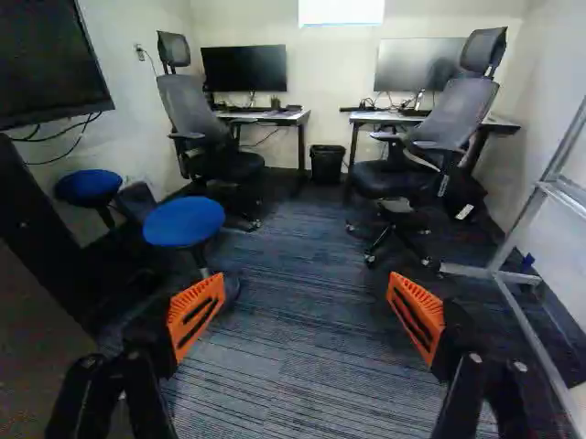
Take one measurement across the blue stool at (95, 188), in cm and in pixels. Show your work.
Physical size ≈ 25.0 cm
Edge pixels: (85, 207), (106, 170)
Size in pixels = √((106 − 85)² + (207 − 170)²) = 43 px
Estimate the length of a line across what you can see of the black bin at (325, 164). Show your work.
Physical size ≈ 30.9 cm
Edge pixels: (311, 164), (341, 164)
Size in pixels = 341 − 311 = 30 px
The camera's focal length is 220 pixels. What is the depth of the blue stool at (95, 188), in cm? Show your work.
Distance = focal length × physical size ÷ size in pixels = 220 × 25.0 ÷ 43 = 127.9 cm
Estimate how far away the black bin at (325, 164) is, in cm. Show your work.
Distance = focal length × physical size ÷ size in pixels = 220 × 30.9 ÷ 30 = 226.6 cm
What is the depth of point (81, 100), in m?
1.01
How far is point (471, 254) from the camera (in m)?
1.52
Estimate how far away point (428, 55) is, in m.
1.68
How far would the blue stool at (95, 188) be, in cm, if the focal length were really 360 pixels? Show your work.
Distance = focal length × physical size ÷ size in pixels = 360 × 25.0 ÷ 43 = 209.3 cm
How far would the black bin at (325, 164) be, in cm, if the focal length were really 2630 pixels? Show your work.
Distance = focal length × physical size ÷ size in pixels = 2630 × 30.9 ÷ 30 = 2708.9 cm
